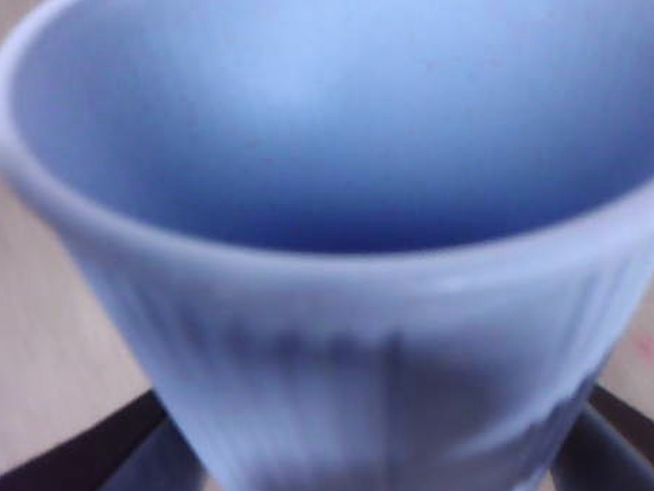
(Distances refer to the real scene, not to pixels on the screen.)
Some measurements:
The distance from the point at (16, 284) to the point at (500, 170) is thirteen centimetres.
When the point at (266, 27) and the point at (16, 284) are compared by distance to the camera, the closer is the point at (266, 27).
Relative to the camera, the point at (624, 387) sits at a depth of twenty-three centimetres.
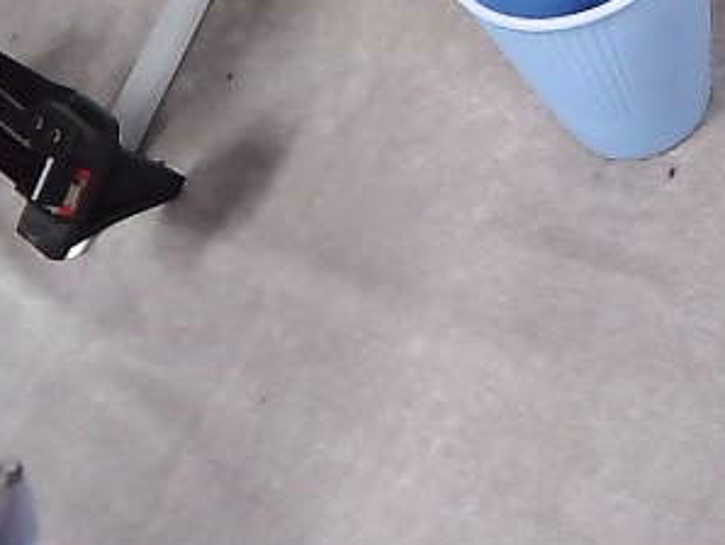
The distance from the point at (100, 159) to the point at (607, 66) is nineteen centimetres.
When the point at (570, 200) and the point at (76, 71) are compared by distance to the camera, the closer is the point at (570, 200).
Relative to the camera, the point at (607, 66) sits at a depth of thirty-four centimetres.
